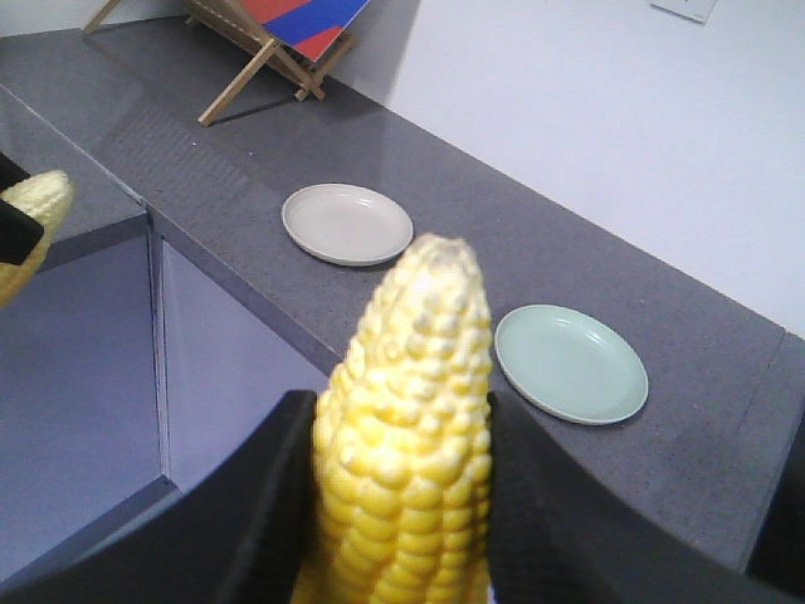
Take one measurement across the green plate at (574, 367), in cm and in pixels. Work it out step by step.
Real span ≈ 19.6 cm
Edge pixels: (496, 328), (644, 402)
Span in the image = √((644 - 496)² + (402 - 328)²) = 165 px
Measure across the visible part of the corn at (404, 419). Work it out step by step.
Real span ≈ 3.0 cm
Edge pixels: (316, 418), (487, 421)
Span in the image = √((487 - 316)² + (421 - 418)²) = 171 px
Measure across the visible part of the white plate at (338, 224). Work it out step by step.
Real span ≈ 19.1 cm
Edge pixels: (284, 224), (411, 224)
Span in the image = 411 - 284 = 127 px
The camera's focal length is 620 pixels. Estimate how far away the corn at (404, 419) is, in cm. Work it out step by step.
Depth = focal length · real span / span in the image = 620 · 3.0 / 171 = 10.9 cm
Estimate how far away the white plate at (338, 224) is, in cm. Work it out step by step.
Depth = focal length · real span / span in the image = 620 · 19.1 / 127 = 93.2 cm
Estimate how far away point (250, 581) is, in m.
0.070
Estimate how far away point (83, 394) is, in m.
1.050
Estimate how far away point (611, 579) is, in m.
0.065
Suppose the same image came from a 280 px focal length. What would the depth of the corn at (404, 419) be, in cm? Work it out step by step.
Depth = focal length · real span / span in the image = 280 · 3.0 / 171 = 4.9 cm
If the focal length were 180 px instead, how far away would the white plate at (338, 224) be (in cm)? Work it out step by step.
Depth = focal length · real span / span in the image = 180 · 19.1 / 127 = 27.1 cm
